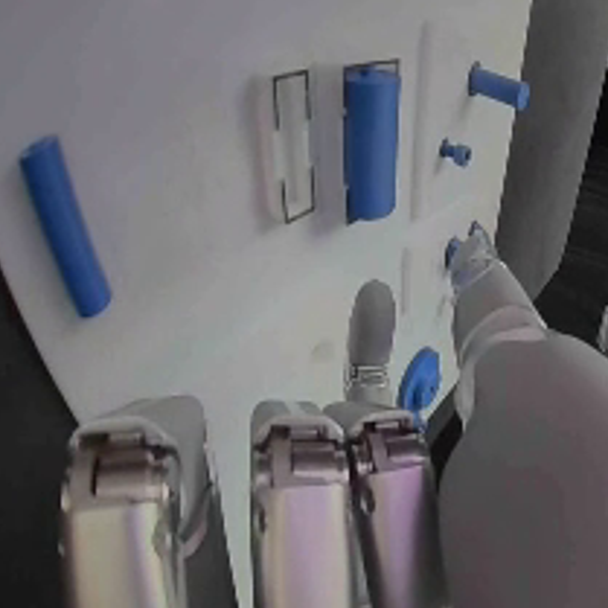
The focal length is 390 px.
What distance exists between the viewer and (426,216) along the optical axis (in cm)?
28.3

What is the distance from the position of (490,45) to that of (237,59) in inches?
8.25

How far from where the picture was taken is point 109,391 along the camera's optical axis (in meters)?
0.167

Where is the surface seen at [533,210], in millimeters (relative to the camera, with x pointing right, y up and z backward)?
(308, 113, -470)

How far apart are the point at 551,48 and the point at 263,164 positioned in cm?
36.8

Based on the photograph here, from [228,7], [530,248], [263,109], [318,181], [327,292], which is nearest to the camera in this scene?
[228,7]

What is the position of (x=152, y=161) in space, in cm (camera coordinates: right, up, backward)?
(-6.1, 4.4, -15.2)

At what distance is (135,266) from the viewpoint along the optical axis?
0.527 ft

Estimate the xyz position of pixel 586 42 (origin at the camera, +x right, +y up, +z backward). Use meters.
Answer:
(0.359, 0.315, -0.406)

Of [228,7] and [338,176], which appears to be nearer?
[228,7]

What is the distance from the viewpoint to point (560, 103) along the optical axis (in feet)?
1.354

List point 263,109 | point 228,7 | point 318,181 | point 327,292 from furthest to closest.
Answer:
point 327,292
point 318,181
point 263,109
point 228,7

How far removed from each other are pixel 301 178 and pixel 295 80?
0.039 meters

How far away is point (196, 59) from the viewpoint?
149 millimetres

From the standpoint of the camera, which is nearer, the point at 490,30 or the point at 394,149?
the point at 394,149

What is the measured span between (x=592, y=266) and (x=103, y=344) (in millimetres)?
1601

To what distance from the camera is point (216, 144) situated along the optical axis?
0.167 meters

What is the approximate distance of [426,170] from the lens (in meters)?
0.261

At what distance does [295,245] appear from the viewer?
215 mm

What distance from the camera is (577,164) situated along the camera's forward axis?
0.561 m

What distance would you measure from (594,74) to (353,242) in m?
0.542

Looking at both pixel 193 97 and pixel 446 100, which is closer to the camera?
pixel 193 97

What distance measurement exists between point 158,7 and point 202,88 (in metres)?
0.032
